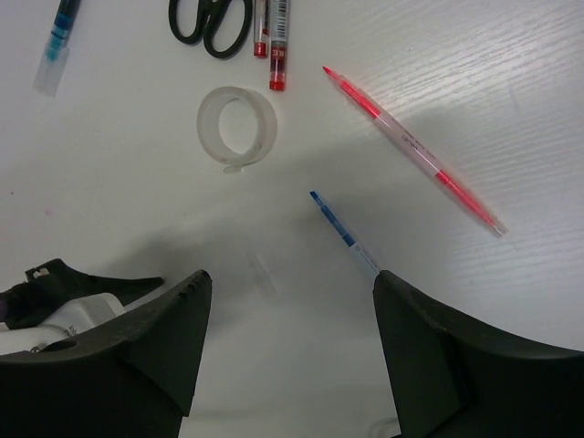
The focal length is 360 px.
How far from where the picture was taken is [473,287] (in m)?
0.222

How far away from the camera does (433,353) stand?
3.31 inches

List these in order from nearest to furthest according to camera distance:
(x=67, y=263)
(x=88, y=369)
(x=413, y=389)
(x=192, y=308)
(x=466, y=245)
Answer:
(x=88, y=369) → (x=413, y=389) → (x=192, y=308) → (x=466, y=245) → (x=67, y=263)

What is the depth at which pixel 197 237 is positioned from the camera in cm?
28.2

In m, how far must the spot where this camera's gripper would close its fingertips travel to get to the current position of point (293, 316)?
0.132

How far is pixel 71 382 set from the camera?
0.056 m

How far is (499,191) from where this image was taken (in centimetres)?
20.4

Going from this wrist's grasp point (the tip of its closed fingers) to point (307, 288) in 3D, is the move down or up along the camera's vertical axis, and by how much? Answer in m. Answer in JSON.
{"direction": "down", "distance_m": 0.026}

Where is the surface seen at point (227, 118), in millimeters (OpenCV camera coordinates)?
(-47, -71, 247)

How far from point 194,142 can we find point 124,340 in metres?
0.205

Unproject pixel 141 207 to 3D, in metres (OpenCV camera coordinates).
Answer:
(-0.127, -0.011, 0.293)

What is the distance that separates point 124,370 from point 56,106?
30.3cm

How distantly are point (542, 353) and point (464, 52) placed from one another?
183 mm

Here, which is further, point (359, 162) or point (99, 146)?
point (99, 146)

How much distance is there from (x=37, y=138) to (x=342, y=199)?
27.4cm

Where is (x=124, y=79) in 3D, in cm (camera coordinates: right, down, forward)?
(-12.9, -10.6, 26.6)

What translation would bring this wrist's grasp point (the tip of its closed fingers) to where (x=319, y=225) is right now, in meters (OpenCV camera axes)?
(0.018, -0.020, 0.097)

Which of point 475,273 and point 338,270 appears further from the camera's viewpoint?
point 338,270

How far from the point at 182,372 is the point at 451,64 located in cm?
19.8

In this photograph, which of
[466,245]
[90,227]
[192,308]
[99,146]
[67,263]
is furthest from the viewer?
[67,263]

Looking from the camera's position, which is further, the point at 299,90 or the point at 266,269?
the point at 266,269

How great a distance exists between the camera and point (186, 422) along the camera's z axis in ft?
1.122

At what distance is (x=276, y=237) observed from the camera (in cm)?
25.9

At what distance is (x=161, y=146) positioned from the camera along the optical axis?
0.889 ft

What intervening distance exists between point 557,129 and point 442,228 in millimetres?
79

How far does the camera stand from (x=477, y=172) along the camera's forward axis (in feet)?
0.672

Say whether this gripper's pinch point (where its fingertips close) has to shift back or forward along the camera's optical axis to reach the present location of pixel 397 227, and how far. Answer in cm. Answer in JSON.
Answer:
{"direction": "forward", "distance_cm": 8.0}
